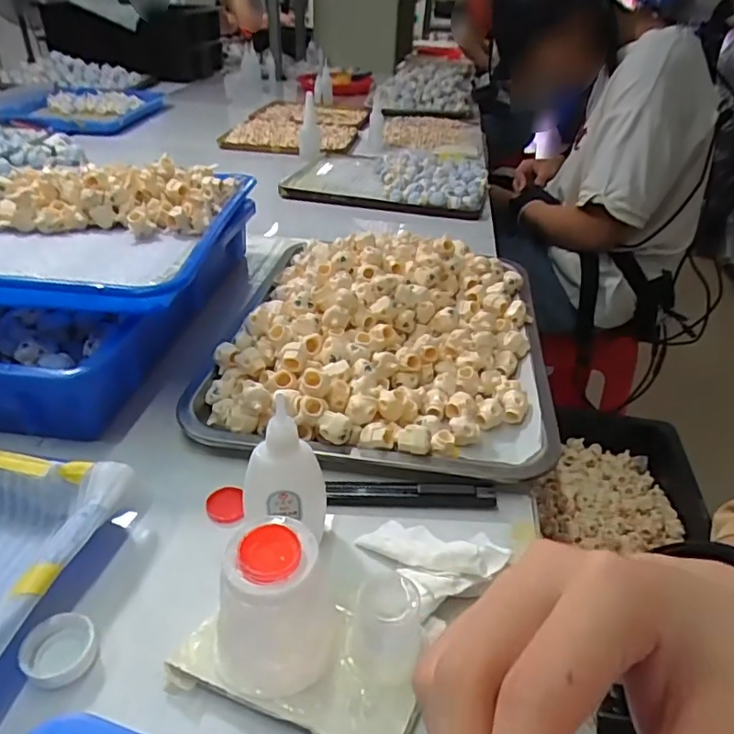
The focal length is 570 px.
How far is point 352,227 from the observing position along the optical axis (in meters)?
0.858

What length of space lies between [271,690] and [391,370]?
23.5cm

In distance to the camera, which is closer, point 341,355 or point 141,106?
point 341,355

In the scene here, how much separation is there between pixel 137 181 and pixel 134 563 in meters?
0.375

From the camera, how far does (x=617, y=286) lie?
1028mm

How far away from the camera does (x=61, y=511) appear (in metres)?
0.318

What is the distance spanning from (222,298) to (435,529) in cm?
34.4

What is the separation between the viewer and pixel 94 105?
3.733 ft

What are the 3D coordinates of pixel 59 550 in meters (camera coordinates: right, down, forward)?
(-0.151, 0.090, 0.277)

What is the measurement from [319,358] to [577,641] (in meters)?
0.301

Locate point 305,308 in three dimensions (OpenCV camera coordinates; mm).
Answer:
(-50, -47, 461)

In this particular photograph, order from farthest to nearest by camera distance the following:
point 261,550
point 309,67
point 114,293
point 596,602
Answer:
point 309,67
point 114,293
point 261,550
point 596,602

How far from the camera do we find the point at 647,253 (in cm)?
98.4

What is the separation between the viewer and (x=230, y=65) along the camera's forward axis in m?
1.681

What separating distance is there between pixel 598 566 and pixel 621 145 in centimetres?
90.9

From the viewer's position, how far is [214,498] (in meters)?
0.345

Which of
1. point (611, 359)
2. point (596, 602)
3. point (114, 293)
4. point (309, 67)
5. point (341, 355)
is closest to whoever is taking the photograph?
point (596, 602)

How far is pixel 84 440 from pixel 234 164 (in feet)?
2.684

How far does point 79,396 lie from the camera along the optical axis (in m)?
0.363

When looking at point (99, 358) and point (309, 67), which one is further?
point (309, 67)

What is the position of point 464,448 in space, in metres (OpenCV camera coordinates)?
(0.068, 0.057, 0.394)

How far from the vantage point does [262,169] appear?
1.057 metres
